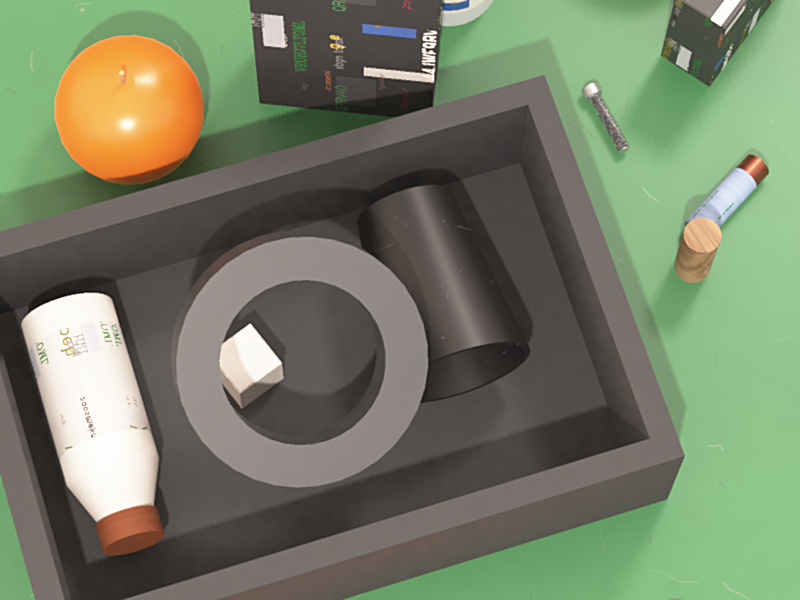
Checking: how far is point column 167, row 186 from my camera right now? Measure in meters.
1.23 m
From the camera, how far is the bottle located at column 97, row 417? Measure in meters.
1.22 m
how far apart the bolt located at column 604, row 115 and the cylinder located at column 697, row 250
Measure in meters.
0.10 m
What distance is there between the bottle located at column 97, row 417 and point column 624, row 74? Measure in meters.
0.33 m
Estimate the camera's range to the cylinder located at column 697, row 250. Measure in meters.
1.26 m
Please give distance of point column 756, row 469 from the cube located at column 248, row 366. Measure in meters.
0.25 m
